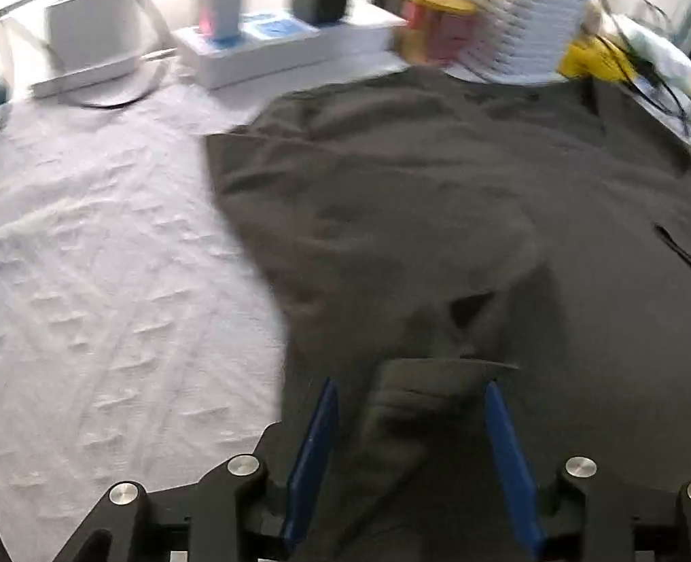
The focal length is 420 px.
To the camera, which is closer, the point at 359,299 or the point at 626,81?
the point at 359,299

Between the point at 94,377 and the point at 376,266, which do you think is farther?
the point at 376,266

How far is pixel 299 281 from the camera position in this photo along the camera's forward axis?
0.526ft

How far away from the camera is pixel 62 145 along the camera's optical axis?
203 mm

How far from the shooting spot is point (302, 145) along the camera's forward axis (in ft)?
0.63

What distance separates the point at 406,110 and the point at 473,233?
103mm

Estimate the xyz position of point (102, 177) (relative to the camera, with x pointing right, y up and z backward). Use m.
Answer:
(-0.132, 0.053, -0.192)

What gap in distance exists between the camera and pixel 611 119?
11.42 inches

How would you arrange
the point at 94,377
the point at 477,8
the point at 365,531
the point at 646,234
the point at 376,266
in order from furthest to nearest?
the point at 477,8 → the point at 646,234 → the point at 376,266 → the point at 94,377 → the point at 365,531

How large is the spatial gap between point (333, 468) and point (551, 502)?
76mm

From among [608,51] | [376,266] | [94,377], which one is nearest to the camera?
[94,377]

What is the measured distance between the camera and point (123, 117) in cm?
22.5

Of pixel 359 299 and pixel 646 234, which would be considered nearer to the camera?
pixel 359 299

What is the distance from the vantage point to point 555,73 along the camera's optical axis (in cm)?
32.1

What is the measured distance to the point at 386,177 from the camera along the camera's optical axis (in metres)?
0.21

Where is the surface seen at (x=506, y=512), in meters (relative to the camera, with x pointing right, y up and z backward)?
(0.052, -0.080, -0.120)

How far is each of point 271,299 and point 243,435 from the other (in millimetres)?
56

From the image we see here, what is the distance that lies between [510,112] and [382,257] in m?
0.18

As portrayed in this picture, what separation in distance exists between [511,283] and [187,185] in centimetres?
16.3

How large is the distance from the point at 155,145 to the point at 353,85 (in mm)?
134

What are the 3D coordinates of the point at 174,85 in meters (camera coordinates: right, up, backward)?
(-0.122, 0.131, -0.249)

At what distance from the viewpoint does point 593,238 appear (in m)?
0.20

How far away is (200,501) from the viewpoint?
68mm
